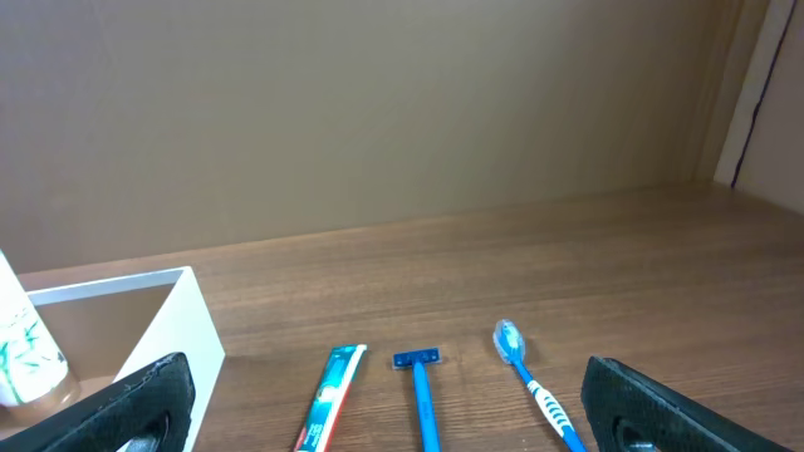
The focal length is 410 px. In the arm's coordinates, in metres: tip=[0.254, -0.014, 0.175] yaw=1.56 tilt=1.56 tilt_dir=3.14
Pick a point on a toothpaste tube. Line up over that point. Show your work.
Toothpaste tube: at (344, 357)
Spot straight below the gripper: below the image
Gap right in the image: about -0.068 m
Gap up in the image: about 0.202 m
Image right, in the arm's axes = (cos(yaw), sin(yaw)) = (cos(1.56), sin(1.56)) = (0.011, 1.000)
Image up, in the arm's axes = (-sin(yaw), cos(yaw)) = (-1.000, 0.011)
Move = gap right * image right + gap up * image up = -0.068 * (0.011, 1.000) + 0.202 * (-1.000, 0.011) = (-0.203, -0.066) m
Target = tip + move = (0.254, -0.014) + (-0.203, -0.066) = (0.051, -0.080) m
Length of the move = sqrt((-0.203)^2 + (-0.066)^2) = 0.213 m
Lined up to begin with (within 0.02 m)? 0.213 >= 0.02, so no
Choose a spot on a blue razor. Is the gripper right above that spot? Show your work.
Blue razor: at (417, 358)
Spot straight below the gripper: below the image
Gap right in the image: about -0.005 m
Gap up in the image: about 0.199 m
Image right, in the arm's axes = (cos(yaw), sin(yaw)) = (cos(1.56), sin(1.56)) = (0.011, 1.000)
Image up, in the arm's axes = (-sin(yaw), cos(yaw)) = (-1.000, 0.011)
Move = gap right * image right + gap up * image up = -0.005 * (0.011, 1.000) + 0.199 * (-1.000, 0.011) = (-0.199, -0.003) m
Target = tip + move = (0.254, -0.014) + (-0.199, -0.003) = (0.055, -0.017) m
Length of the move = sqrt((-0.199)^2 + (-0.003)^2) = 0.199 m
Lined up (within 0.02 m)? 0.199 >= 0.02, so no
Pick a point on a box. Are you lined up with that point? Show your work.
Box: at (127, 319)
Spot straight below the gripper: below the image
Gap right in the image: about -0.260 m
Gap up in the image: about 0.218 m
Image right, in the arm's axes = (cos(yaw), sin(yaw)) = (cos(1.56), sin(1.56)) = (0.011, 1.000)
Image up, in the arm's axes = (-sin(yaw), cos(yaw)) = (-1.000, 0.011)
Move = gap right * image right + gap up * image up = -0.260 * (0.011, 1.000) + 0.218 * (-1.000, 0.011) = (-0.221, -0.258) m
Target = tip + move = (0.254, -0.014) + (-0.221, -0.258) = (0.033, -0.272) m
Length of the move = sqrt((-0.221)^2 + (-0.258)^2) = 0.340 m
Lined up (within 0.02 m)? 0.340 >= 0.02, so no
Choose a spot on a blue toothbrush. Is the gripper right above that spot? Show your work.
Blue toothbrush: at (509, 343)
Spot straight below the gripper: below the image
Gap right in the image: about 0.073 m
Gap up in the image: about 0.198 m
Image right, in the arm's axes = (cos(yaw), sin(yaw)) = (cos(1.56), sin(1.56)) = (0.011, 1.000)
Image up, in the arm's axes = (-sin(yaw), cos(yaw)) = (-1.000, 0.011)
Move = gap right * image right + gap up * image up = 0.073 * (0.011, 1.000) + 0.198 * (-1.000, 0.011) = (-0.197, 0.075) m
Target = tip + move = (0.254, -0.014) + (-0.197, 0.075) = (0.057, 0.061) m
Length of the move = sqrt((-0.197)^2 + 0.075^2) = 0.211 m
Lined up (within 0.02 m)? 0.211 >= 0.02, so no
